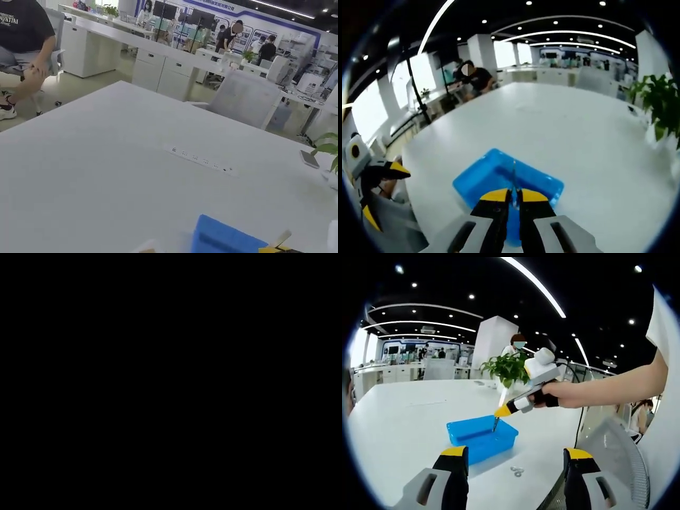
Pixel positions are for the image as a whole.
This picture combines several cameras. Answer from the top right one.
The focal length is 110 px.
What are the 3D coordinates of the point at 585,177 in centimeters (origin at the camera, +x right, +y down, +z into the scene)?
(16.5, 9.5, 20.1)

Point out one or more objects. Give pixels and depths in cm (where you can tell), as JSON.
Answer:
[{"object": "tweezers", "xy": [514, 178]}, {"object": "blue container", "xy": [495, 177], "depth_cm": 24.1}]

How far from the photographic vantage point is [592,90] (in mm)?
1072

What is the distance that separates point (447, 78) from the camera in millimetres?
1404

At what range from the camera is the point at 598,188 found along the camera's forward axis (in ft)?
0.56

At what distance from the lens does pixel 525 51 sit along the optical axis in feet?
15.79

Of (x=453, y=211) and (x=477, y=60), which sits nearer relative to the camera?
(x=453, y=211)

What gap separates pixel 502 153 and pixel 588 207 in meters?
0.21

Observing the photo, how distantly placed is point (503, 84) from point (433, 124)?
2896 mm

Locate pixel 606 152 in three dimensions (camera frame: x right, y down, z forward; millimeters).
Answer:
(272, 48, 239)

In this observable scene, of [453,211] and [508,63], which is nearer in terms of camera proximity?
[453,211]

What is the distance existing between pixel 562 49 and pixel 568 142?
5788mm

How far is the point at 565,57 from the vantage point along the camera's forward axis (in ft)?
12.59

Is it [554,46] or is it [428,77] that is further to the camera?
[554,46]

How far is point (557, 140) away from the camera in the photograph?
313 millimetres

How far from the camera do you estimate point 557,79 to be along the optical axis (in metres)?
2.15

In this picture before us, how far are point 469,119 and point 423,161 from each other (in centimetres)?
29.2

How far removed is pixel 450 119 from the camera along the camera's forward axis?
0.56 meters
